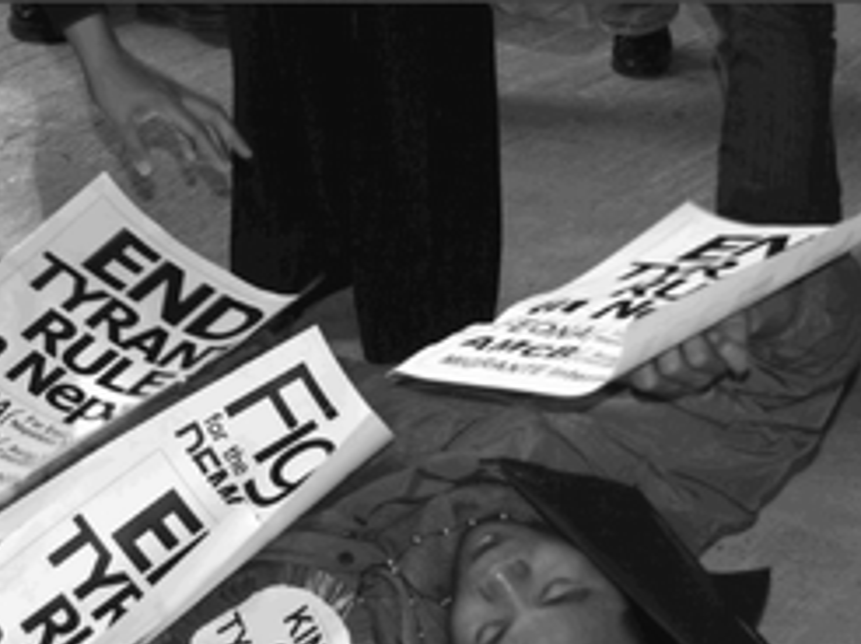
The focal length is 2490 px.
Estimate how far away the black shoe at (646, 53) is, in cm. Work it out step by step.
Opposite edges: (611, 52), (673, 52)
Physical size across the view: about 12.2 cm
Apparent size = 673 - 611 = 62 px
Distance from the camera = focal length * physical size / apparent size = 2490 * 12.2 / 62 = 490.0 cm
